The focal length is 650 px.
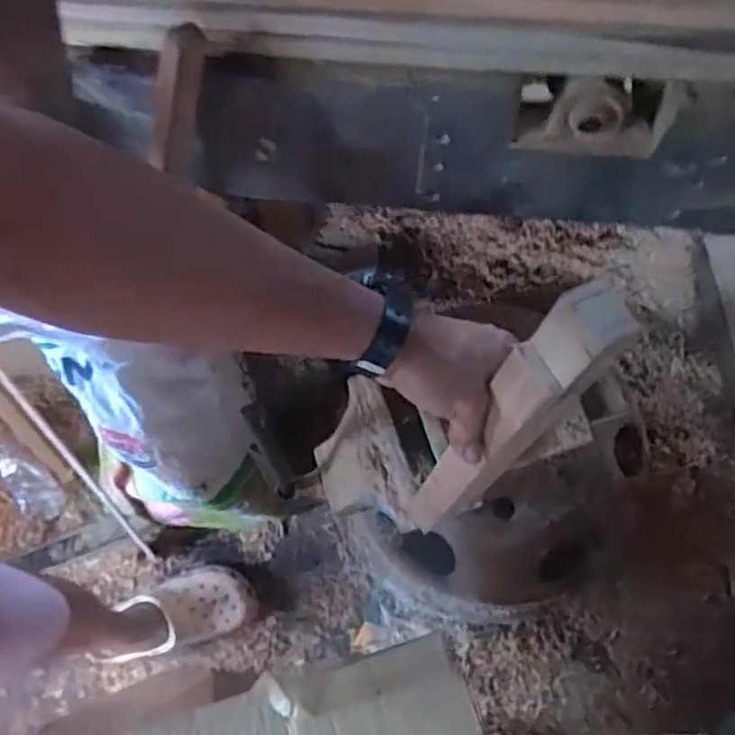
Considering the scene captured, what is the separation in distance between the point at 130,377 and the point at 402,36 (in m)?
0.43

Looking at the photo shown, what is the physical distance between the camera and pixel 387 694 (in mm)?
703

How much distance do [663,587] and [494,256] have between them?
69.9cm

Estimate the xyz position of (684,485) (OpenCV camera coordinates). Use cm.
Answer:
(59.0, 21.9, 120.9)

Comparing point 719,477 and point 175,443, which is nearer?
point 175,443

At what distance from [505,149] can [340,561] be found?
80.9cm

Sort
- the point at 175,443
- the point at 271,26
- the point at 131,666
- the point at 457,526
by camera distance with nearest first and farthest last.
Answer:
the point at 271,26
the point at 175,443
the point at 457,526
the point at 131,666

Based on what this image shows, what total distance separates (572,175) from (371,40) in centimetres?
25.7

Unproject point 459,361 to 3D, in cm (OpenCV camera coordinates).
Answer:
(6.1, -0.4, 42.8)

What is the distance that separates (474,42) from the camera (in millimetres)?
571

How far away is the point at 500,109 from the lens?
61.0 cm

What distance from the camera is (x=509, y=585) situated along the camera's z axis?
1008 mm

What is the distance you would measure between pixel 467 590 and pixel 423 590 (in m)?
0.13

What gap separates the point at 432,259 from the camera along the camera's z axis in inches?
51.42

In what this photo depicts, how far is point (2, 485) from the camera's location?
1.22 metres

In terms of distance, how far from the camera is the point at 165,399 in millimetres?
744

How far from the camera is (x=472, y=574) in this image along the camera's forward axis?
3.333 ft

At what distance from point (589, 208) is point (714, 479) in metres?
0.72

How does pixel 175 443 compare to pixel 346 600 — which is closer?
pixel 175 443

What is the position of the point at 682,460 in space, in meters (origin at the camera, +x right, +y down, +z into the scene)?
(0.580, 0.172, 1.196)

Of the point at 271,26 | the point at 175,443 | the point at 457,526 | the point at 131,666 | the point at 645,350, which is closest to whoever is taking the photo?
the point at 271,26

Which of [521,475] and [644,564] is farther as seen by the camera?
[644,564]

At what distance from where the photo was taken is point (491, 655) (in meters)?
1.13
